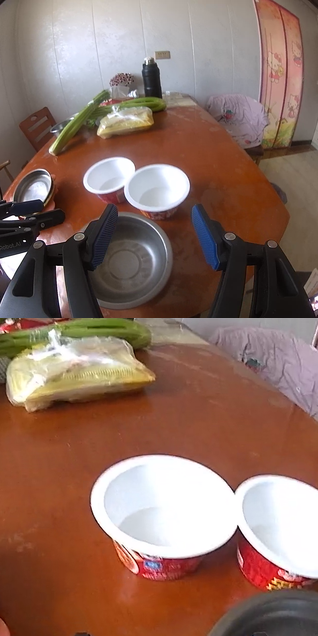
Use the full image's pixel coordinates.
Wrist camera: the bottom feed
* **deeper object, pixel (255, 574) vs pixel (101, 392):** pixel (101, 392)
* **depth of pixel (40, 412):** 451 millimetres
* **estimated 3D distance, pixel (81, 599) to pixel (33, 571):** 49 millimetres
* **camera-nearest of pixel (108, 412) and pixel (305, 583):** pixel (305, 583)
